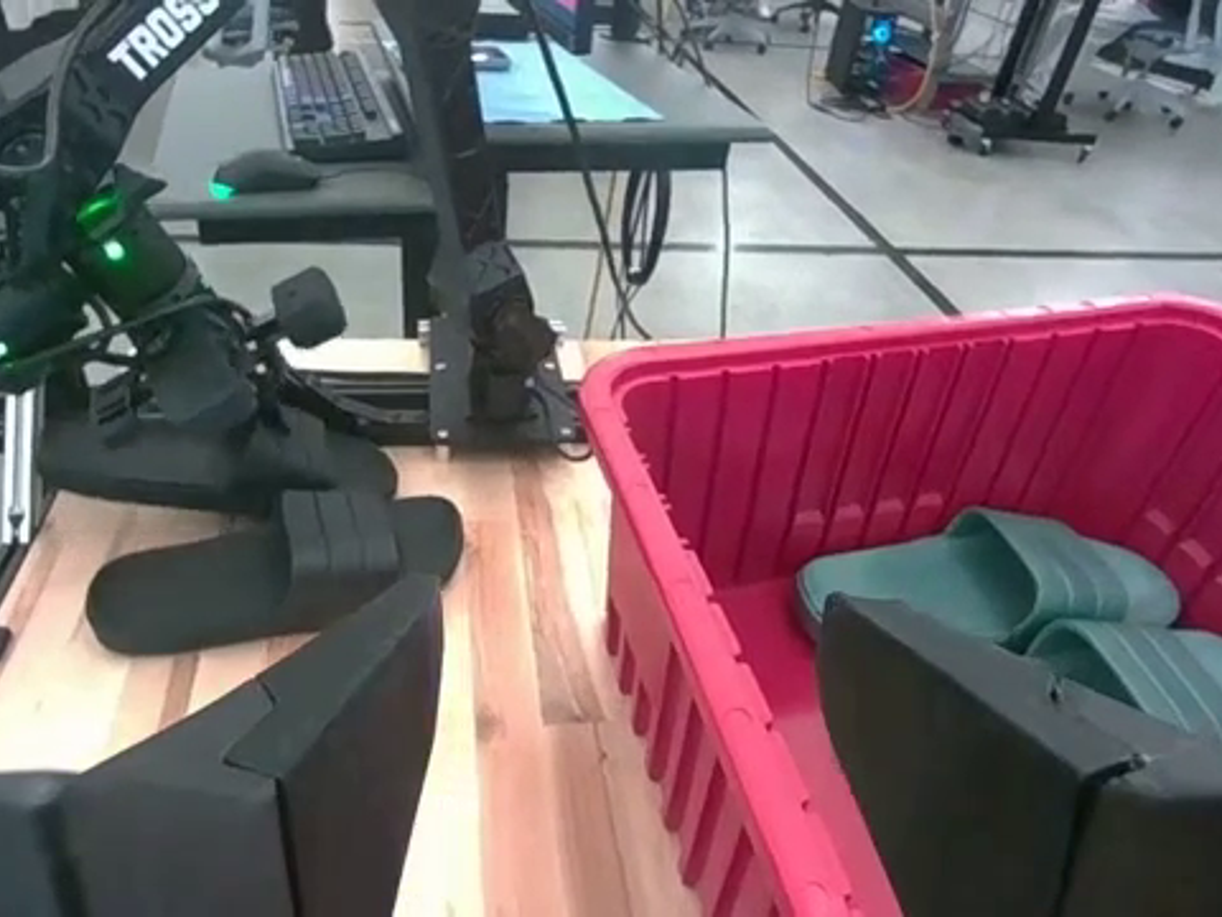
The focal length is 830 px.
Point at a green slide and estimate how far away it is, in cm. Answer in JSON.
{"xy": [1006, 574], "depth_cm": 57.1}
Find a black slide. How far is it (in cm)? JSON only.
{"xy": [271, 582], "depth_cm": 55.0}
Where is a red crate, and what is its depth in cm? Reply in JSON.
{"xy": [1141, 419], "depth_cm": 57.6}
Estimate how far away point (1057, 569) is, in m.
0.547
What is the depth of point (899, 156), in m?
4.143
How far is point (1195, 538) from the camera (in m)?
0.557
